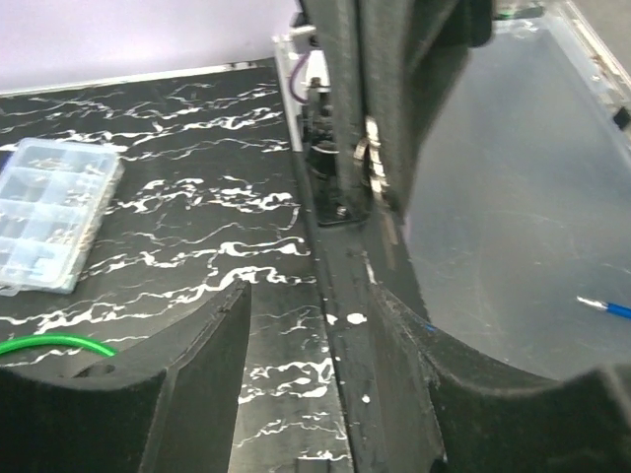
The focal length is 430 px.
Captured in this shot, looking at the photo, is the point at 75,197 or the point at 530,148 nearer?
the point at 75,197

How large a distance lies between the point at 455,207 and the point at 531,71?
33.3cm

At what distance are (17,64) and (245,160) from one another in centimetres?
43.2

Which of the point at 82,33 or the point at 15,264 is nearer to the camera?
the point at 15,264

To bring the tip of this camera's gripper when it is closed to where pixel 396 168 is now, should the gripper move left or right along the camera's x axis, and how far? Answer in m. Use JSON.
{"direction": "right", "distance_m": 0.025}

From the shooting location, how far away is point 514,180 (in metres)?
0.606

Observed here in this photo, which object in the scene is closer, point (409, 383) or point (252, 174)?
point (409, 383)

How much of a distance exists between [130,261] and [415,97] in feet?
1.567

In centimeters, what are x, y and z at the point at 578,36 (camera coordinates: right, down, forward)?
(47.6, -36.1, 76.9)

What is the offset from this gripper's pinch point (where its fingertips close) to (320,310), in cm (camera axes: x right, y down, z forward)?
(1.0, 6.9, 35.6)

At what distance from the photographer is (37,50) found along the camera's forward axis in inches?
26.69

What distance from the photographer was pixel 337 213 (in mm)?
566

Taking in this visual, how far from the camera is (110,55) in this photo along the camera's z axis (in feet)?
2.323

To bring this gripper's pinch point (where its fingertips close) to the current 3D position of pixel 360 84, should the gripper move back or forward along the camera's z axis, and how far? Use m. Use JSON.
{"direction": "back", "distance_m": 0.032}

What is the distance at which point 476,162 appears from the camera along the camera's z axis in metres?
0.624

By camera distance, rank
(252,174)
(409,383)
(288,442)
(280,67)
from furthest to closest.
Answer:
(280,67) > (252,174) > (288,442) > (409,383)

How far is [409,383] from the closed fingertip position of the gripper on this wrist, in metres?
0.071

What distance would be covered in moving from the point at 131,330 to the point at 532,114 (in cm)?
65.9

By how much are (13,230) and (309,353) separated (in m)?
0.382

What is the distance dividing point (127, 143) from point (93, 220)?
15.1 centimetres

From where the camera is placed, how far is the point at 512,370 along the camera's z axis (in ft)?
0.265

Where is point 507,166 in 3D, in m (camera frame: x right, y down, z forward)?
(0.279, -0.102, 0.620)

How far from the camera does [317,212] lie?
567mm

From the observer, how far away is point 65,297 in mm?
503

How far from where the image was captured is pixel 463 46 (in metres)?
0.153

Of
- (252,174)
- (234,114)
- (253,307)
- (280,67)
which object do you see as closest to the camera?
(253,307)

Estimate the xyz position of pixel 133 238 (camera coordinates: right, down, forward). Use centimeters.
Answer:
(-23.3, 0.3, 54.5)
